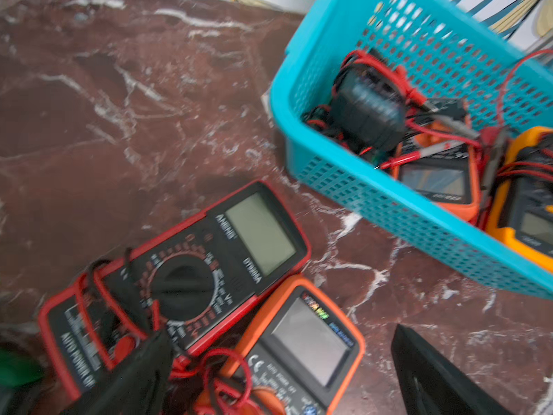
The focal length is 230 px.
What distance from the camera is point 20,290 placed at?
0.18m

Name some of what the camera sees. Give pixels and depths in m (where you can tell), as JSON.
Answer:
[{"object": "orange multimeter", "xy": [306, 344], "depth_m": 0.174}, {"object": "red-edged multimeter", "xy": [203, 266], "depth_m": 0.181}, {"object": "teal basket", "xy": [382, 202]}, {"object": "yellow multimeter", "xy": [544, 223], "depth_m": 0.210}]

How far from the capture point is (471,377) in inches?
9.60

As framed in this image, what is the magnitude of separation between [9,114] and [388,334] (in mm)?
405

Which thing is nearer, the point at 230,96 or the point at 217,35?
the point at 230,96

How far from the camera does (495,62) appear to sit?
0.27 m

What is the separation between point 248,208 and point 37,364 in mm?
177

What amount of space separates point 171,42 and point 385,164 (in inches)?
11.19

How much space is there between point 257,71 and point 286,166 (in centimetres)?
13.0

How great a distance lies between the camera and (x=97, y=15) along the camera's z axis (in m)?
0.27

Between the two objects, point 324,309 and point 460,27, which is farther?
point 460,27

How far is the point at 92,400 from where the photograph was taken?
6.3 cm

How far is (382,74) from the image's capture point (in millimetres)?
233

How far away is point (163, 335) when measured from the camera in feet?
0.30

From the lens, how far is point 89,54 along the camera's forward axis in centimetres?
24.8

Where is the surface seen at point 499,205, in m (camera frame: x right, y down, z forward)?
(0.227, -0.001, 0.229)

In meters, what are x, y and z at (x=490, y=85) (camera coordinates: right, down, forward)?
(0.275, -0.147, 0.290)

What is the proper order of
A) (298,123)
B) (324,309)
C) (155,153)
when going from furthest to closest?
(155,153)
(324,309)
(298,123)
